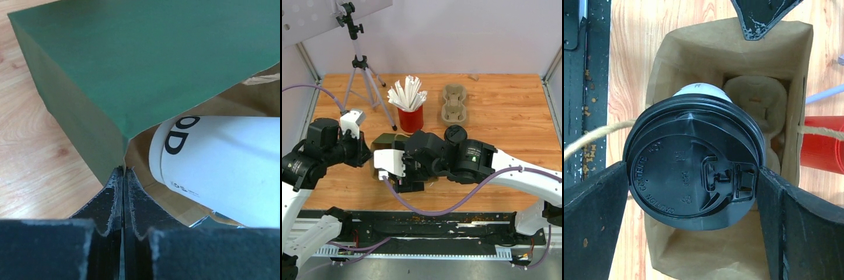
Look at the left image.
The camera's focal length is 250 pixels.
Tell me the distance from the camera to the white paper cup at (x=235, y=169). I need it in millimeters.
150 millimeters
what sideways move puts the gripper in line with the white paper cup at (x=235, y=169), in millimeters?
Right by 67 millimeters
